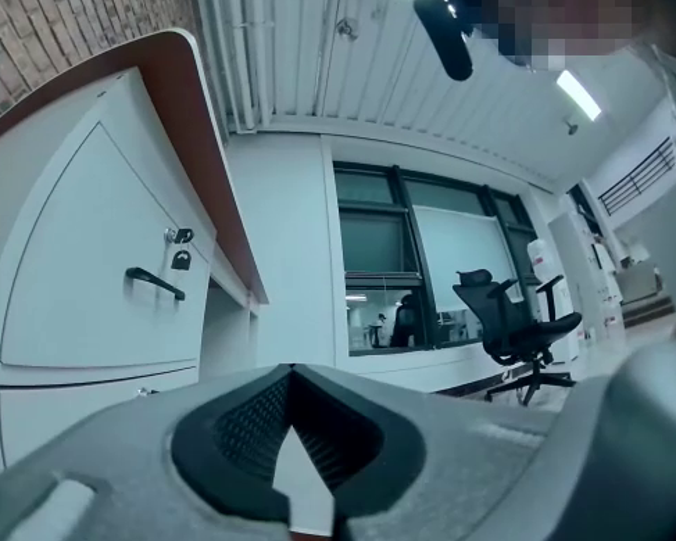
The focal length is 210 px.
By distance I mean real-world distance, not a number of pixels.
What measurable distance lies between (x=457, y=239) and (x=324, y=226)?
1.80 meters

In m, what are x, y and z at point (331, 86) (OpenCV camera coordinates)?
(0.018, -1.981, 1.836)

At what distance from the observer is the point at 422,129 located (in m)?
2.45

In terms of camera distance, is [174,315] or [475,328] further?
[475,328]

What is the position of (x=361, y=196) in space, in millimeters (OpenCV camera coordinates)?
(304, -895, 2491)

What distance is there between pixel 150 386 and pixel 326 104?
9.102 feet

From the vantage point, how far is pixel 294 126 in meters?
2.04

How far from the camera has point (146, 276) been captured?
145 mm

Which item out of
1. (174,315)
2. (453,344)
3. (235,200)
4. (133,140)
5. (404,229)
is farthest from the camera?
(404,229)

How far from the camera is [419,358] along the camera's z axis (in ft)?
5.47

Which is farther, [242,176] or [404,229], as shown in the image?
[404,229]

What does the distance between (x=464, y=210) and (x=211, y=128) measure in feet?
11.10

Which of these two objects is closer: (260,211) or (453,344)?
(260,211)

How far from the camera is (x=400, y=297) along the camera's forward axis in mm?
2133

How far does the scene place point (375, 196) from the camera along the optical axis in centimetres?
255.0

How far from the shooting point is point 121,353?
11.8 cm

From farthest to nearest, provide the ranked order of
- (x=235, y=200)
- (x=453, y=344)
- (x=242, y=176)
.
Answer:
(x=453, y=344) > (x=242, y=176) > (x=235, y=200)

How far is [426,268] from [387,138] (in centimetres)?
159.8

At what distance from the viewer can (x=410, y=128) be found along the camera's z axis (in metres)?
2.43

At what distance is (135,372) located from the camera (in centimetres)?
13.5

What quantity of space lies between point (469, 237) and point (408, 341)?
5.349 ft

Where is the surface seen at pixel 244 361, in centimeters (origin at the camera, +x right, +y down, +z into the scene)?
(-35.9, 37.2, 74.8)

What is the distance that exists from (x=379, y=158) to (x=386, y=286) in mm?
1665
